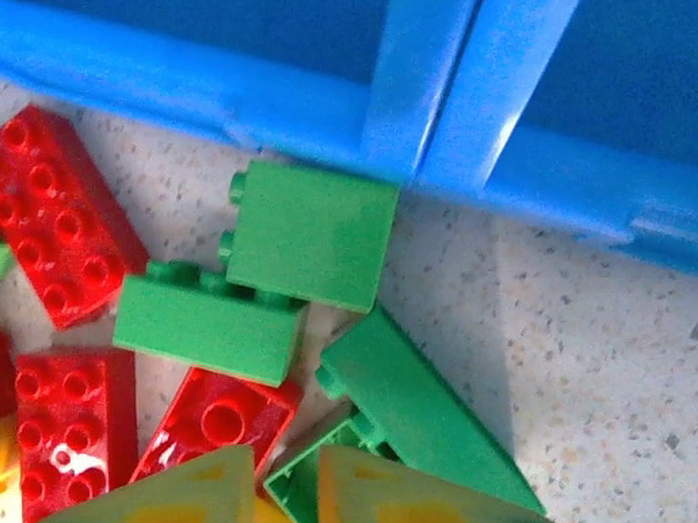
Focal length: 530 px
- camera to the small green lego at (x=293, y=480) distance pls
Give it in cm. Digits only.
= 15.0
- camera to the small green brick at (x=308, y=241) distance pls
Give it in cm. Digits only.
= 13.3
- camera to the studded green brick at (x=182, y=310) distance pls
Give it in cm. Digits only.
= 14.0
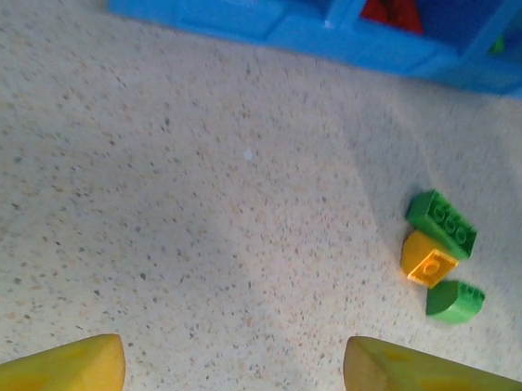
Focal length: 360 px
- camera to the small green brick at (x=431, y=214) distance pls
Give it in cm. Digits only.
= 31.4
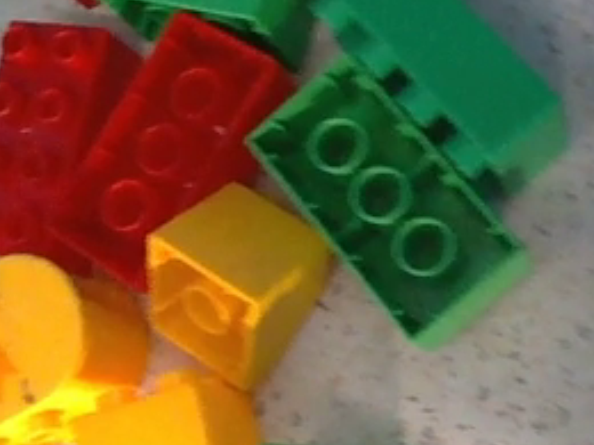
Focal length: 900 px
- camera to the green brick at (x=398, y=213) distance pls
Give it in cm. Digits only.
= 19.8
